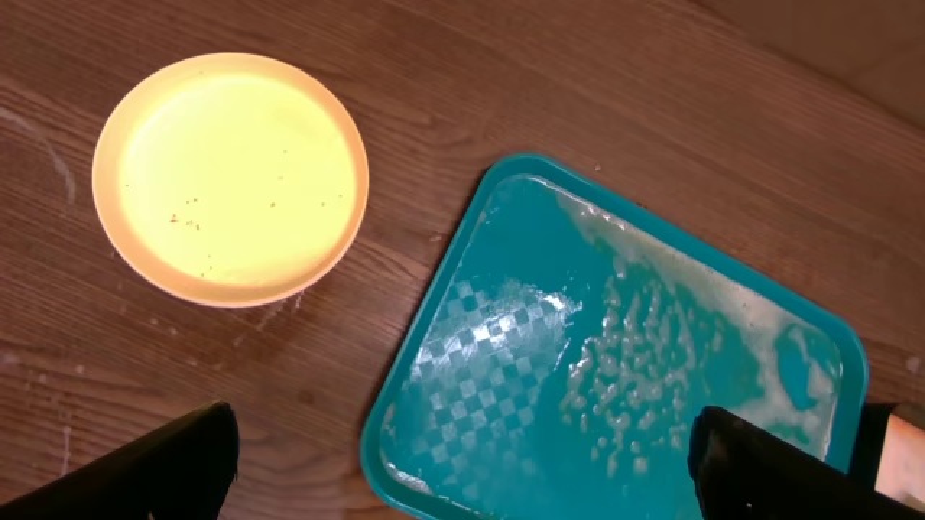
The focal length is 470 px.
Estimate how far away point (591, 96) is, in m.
0.446
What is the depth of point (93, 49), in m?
0.357
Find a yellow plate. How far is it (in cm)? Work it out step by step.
Position in the image: (233, 178)
Edge pixels: (93, 180), (369, 180)
Span in the image = 369 - 93 = 276 px
Actual span ~ 18.7 cm
Depth = focal length * actual span / span in the image = 470 * 18.7 / 276 = 31.8 cm
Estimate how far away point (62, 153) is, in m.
0.341
